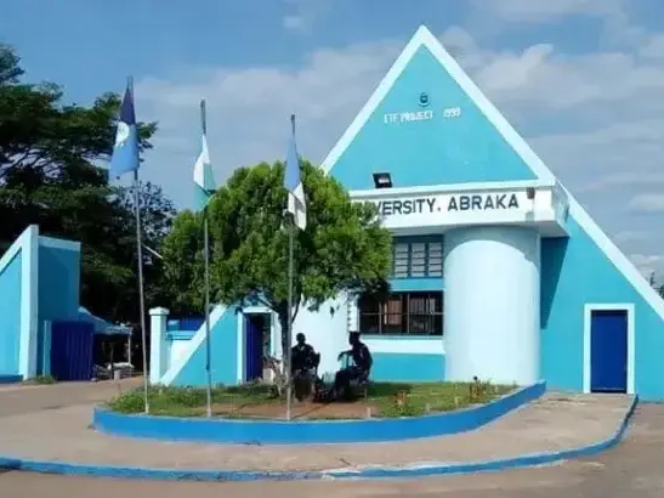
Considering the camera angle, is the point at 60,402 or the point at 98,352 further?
the point at 98,352

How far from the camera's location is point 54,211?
39719 millimetres

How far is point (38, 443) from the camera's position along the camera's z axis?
13.5 meters

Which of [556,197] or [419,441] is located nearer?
[419,441]

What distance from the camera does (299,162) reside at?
14.8 metres

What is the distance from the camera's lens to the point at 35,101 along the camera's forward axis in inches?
1574

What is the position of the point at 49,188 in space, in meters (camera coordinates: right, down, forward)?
(-11.97, -2.54, 39.56)

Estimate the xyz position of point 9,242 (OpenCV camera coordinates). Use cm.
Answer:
(-1357, -28, 3933)

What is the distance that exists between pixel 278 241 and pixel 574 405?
790 cm

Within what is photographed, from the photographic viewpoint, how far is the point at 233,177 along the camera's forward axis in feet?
51.4

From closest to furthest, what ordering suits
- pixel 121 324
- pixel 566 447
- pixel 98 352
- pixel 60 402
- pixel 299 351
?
pixel 566 447 < pixel 299 351 < pixel 60 402 < pixel 98 352 < pixel 121 324

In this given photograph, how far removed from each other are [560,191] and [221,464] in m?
12.6

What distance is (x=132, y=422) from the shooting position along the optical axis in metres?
14.0

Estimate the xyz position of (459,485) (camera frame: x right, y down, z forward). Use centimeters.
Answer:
(143, 265, 1047)

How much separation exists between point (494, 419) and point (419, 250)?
769 cm

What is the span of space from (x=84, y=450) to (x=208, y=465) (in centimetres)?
226

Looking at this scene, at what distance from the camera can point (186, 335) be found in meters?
26.7

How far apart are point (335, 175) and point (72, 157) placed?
20.5m

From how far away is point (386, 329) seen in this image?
23.3 meters

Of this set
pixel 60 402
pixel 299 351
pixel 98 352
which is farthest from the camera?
pixel 98 352

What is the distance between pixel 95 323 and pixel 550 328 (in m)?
16.6

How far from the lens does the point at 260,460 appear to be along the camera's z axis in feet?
38.5

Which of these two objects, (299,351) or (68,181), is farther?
(68,181)
